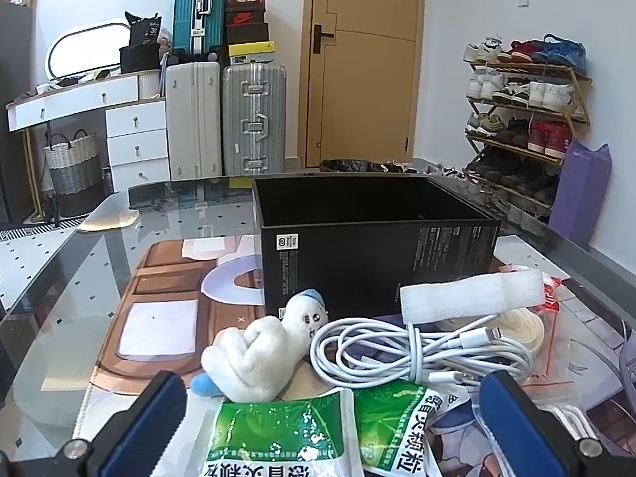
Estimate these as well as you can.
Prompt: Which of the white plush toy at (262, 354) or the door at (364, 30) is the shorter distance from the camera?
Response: the white plush toy

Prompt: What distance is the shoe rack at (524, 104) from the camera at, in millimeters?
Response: about 1315 mm

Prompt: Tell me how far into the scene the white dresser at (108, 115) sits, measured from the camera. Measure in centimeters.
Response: about 144.4 cm

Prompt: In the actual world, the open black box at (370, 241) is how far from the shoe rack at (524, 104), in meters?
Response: about 1.581 m

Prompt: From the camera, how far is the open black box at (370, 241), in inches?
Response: about 8.7 in

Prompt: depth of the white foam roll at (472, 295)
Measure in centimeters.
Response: about 19.1 cm

